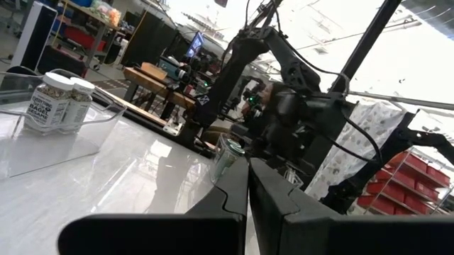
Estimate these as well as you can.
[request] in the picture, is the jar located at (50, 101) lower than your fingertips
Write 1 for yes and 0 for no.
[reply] 0
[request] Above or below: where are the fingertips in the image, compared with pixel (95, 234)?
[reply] above
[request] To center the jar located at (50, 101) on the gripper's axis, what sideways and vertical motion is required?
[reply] left: 33.1 cm, then down: 3.6 cm
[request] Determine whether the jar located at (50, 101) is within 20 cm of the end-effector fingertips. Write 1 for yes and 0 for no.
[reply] 0
